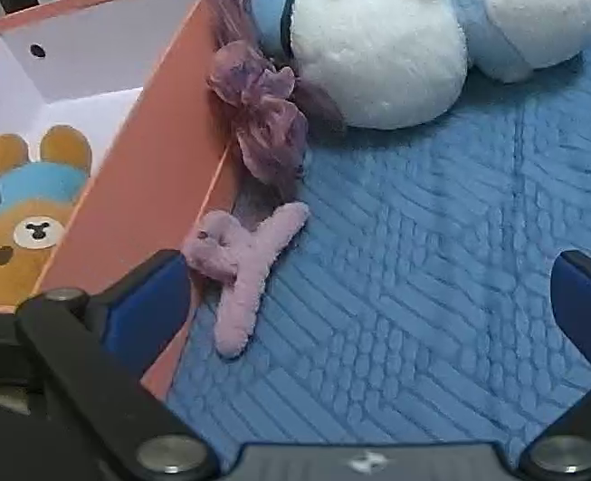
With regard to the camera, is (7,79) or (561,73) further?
(7,79)

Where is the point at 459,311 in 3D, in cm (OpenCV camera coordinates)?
(9.3, 4.2, 38.1)

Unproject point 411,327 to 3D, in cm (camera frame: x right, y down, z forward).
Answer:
(6.6, 5.2, 38.9)

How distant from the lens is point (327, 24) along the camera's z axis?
15.75 inches

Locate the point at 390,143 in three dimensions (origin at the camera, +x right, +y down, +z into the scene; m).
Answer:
(0.067, -0.068, 0.469)

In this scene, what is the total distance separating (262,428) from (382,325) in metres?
0.09

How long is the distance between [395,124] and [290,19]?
0.319 feet

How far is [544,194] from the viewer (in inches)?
15.61

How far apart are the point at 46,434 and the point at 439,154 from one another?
1.335 ft

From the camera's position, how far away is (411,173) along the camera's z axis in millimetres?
451

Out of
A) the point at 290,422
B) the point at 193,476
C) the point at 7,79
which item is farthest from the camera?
the point at 7,79

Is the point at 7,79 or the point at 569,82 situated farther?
the point at 7,79

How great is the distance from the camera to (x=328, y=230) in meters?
0.45

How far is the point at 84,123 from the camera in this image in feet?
1.94

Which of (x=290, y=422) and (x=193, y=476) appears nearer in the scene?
(x=193, y=476)

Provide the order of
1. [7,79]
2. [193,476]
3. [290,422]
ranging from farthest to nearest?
[7,79] > [290,422] > [193,476]

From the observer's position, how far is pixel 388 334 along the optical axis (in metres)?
0.39

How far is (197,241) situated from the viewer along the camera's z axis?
14.66 inches

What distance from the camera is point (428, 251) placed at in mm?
416

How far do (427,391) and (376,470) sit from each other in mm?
309

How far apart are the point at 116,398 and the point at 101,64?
537 millimetres

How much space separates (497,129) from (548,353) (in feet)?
0.54

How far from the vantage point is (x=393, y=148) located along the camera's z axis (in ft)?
1.53
